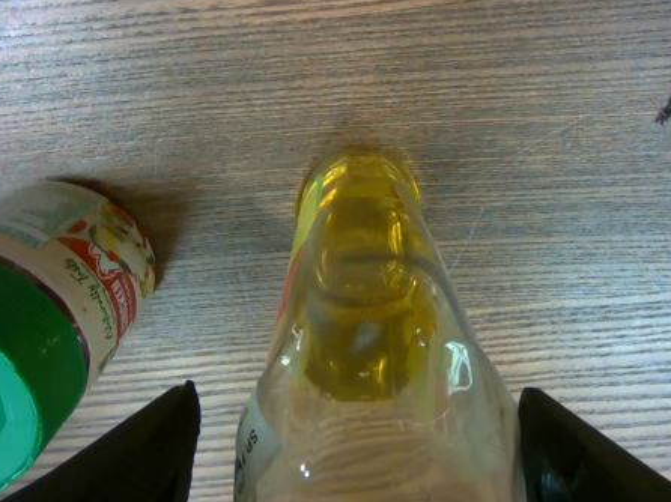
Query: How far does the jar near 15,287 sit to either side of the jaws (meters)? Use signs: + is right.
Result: -0.086
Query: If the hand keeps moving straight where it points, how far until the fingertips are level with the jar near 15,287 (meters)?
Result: 0.033
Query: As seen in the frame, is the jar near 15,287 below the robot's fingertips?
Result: no
